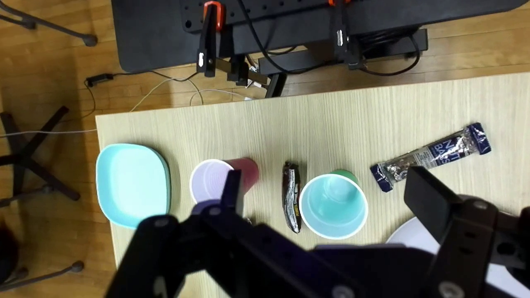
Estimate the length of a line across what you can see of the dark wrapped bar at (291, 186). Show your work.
Physical size ≈ 12.3 cm
Endpoints: (291, 161), (292, 230)
Apparent size = sqrt((292 - 291)^2 + (230 - 161)^2) = 69 px
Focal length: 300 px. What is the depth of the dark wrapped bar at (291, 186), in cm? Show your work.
Distance = focal length * physical size / apparent size = 300 * 12.3 / 69 = 53.5 cm
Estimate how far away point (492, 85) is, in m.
0.446
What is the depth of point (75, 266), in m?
1.847
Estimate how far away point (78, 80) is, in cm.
171.4
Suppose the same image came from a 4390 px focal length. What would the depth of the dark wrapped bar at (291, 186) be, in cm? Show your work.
Distance = focal length * physical size / apparent size = 4390 * 12.3 / 69 = 782.6 cm
